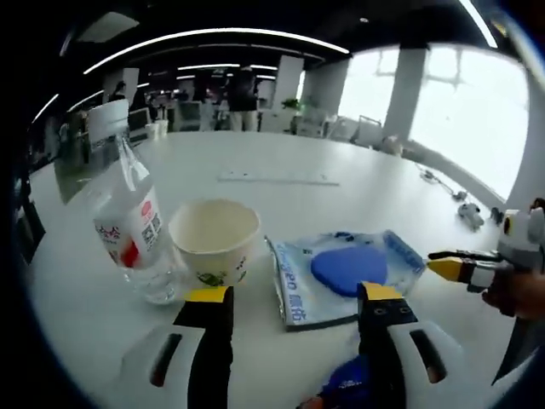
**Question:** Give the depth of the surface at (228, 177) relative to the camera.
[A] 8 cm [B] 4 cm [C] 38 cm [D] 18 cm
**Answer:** C

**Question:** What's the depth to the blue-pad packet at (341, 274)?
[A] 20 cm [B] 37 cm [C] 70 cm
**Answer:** A

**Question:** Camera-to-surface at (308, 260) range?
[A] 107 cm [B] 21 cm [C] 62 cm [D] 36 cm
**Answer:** B

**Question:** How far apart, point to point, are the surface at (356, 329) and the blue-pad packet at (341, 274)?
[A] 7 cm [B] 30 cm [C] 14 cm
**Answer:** A

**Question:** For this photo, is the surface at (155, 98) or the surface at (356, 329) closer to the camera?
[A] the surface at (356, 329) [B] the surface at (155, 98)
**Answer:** A

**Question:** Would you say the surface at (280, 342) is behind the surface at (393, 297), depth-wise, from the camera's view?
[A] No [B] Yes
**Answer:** B

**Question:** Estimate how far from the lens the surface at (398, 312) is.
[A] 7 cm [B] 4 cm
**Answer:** A

